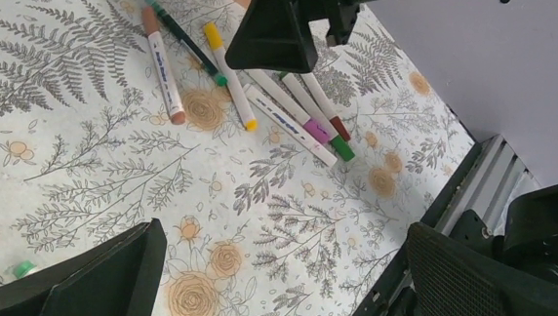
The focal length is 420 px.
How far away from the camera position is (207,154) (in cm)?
37.6

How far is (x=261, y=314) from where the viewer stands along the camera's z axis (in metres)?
0.334

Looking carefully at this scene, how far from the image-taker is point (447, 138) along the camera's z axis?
1.956ft

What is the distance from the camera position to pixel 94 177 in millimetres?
316

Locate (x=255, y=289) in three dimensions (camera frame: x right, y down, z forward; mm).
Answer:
(-19, 108, 341)

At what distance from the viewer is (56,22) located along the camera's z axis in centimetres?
35.8

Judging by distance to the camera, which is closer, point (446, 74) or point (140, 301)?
point (140, 301)

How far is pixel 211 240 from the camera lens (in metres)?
0.341

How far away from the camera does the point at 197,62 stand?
419 millimetres

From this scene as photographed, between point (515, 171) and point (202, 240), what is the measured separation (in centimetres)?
54.7

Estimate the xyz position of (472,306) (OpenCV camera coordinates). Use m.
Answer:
(0.044, 0.034, 0.092)

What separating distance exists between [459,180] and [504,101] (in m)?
0.187

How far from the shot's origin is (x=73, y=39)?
359 mm

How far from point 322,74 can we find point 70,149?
0.302m

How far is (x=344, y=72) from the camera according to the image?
0.538 m

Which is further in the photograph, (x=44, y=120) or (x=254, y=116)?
(x=254, y=116)

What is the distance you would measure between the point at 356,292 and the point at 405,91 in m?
0.316

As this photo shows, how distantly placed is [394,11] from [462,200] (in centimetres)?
32.9

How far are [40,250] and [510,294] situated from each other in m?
0.284

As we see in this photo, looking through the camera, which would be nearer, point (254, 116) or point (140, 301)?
point (140, 301)

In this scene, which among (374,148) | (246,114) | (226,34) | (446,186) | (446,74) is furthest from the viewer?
(446,74)

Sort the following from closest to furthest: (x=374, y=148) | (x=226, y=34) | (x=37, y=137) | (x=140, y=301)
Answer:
1. (x=140, y=301)
2. (x=37, y=137)
3. (x=226, y=34)
4. (x=374, y=148)

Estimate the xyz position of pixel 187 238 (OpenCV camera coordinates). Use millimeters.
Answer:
(-72, 64, 331)
